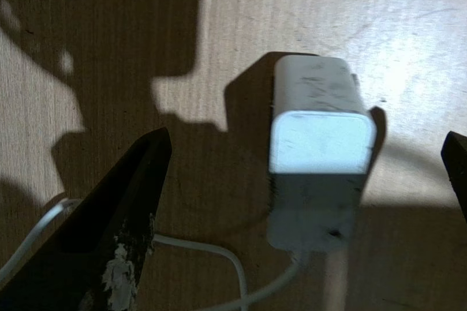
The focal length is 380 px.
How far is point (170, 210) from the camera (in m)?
0.187
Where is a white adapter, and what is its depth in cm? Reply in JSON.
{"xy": [322, 130], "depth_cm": 11.3}
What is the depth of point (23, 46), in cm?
16.6
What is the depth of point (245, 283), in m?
0.197
